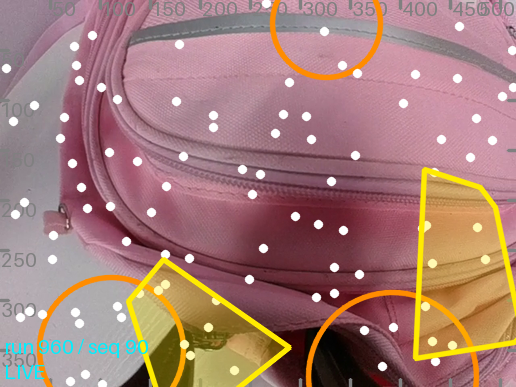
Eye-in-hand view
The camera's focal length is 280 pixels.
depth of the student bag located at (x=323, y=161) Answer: 8.1 centimetres
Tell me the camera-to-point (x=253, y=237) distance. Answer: 8.8 centimetres
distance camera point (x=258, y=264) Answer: 8.7 centimetres
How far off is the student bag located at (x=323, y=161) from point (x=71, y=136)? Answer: 10.6 centimetres
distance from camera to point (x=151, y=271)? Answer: 7.8 centimetres
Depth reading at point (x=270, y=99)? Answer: 8.4 centimetres
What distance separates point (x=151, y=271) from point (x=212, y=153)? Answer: 4.1 centimetres
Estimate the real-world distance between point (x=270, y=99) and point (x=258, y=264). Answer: 5.3 centimetres
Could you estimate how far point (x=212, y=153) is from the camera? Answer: 8.3 centimetres
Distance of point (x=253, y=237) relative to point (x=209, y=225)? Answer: 1.5 centimetres
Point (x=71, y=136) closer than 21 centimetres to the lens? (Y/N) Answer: Y
